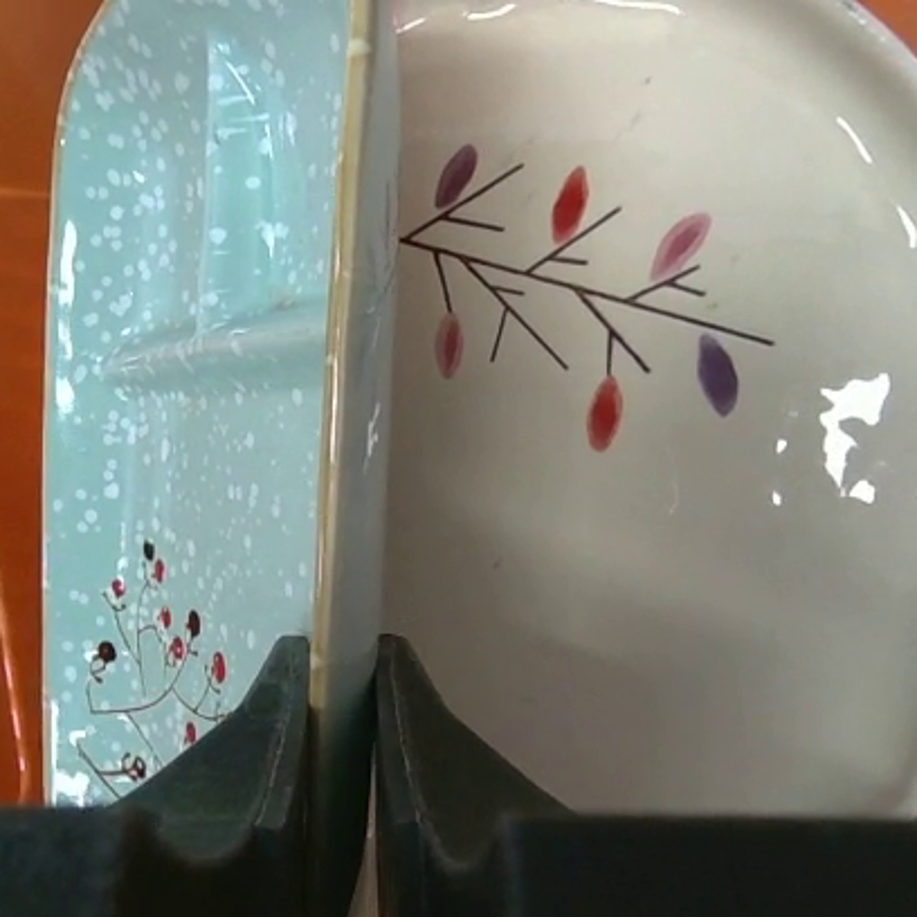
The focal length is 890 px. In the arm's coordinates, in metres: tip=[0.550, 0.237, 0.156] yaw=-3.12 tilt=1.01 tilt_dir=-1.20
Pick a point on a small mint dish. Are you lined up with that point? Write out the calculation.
Small mint dish: pixel (223, 210)
Going straight down, the gripper lands at: (435, 645)
Gap right in the image ~ -0.038 m
Gap up in the image ~ 0.091 m
Image right, in the arm's axes = (cos(yaw), sin(yaw)) = (cos(-3.12), sin(-3.12)) = (-1.000, -0.022)
Image up, in the arm's axes = (-sin(yaw), cos(yaw)) = (0.022, -1.000)
Move = gap right * image right + gap up * image up = -0.038 * (-1.000, -0.022) + 0.091 * (0.022, -1.000) = (0.040, -0.090) m
New position = tip + move = (0.550, 0.237) + (0.040, -0.090) = (0.590, 0.147) m
Length of the move = sqrt(0.040**2 + (-0.090)**2) = 0.098 m
Lined up (within 0.02 m)? 0.098 >= 0.02, so no
